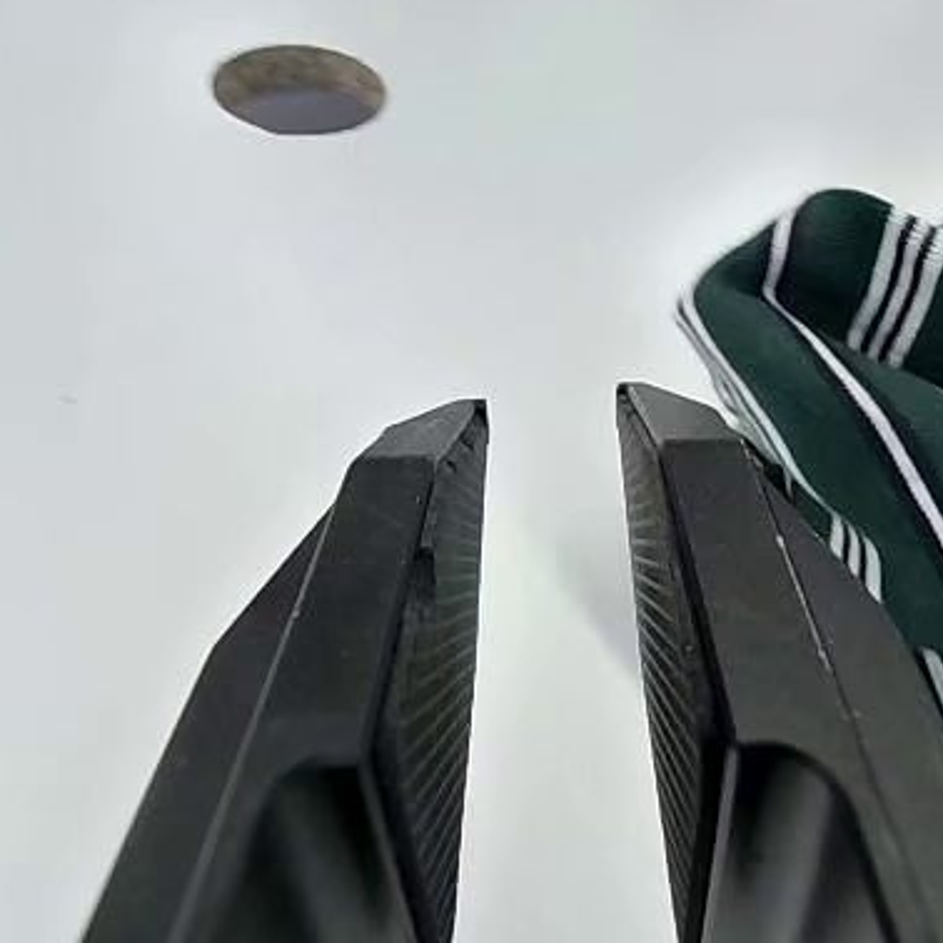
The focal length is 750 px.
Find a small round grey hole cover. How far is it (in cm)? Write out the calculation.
Position in the image: (298, 88)
Endpoints: (213, 89), (385, 89)
Apparent size = 385 - 213 = 172 px
Actual size ~ 6.3 cm
Distance = focal length * actual size / apparent size = 750 * 6.3 / 172 = 27.5 cm
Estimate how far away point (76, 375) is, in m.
0.19
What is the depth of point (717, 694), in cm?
5.5
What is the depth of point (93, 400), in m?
0.19
